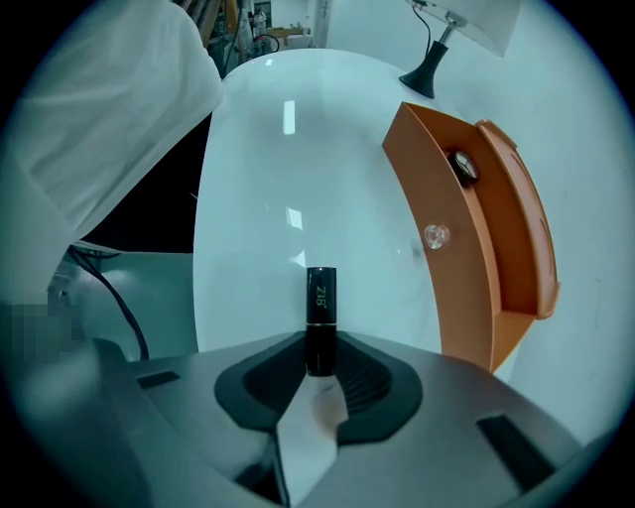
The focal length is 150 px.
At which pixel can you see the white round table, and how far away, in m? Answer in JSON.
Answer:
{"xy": [267, 197], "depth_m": 0.123}

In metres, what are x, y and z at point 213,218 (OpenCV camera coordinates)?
(-0.095, -0.034, 0.118)

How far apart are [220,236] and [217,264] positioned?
24 mm

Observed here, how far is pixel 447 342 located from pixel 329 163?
0.678 ft

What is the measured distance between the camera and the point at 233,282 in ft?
0.361

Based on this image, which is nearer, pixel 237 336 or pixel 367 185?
pixel 237 336

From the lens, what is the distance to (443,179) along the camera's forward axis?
0.085 metres

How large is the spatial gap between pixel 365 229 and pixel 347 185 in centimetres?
4.6

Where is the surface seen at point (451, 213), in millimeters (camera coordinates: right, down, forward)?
(97, -31, 87)

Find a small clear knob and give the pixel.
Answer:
[435, 235]

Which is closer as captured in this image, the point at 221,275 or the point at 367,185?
the point at 221,275

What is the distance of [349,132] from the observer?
0.474 ft

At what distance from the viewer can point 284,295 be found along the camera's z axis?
4.37 inches

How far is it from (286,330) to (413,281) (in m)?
0.115

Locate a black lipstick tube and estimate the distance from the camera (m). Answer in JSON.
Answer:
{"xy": [320, 308], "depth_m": 0.103}

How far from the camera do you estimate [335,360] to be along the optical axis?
9.9 cm

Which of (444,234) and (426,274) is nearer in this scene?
(444,234)

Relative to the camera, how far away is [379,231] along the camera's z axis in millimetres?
125

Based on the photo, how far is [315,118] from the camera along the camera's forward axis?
146 millimetres

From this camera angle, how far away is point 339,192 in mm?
129
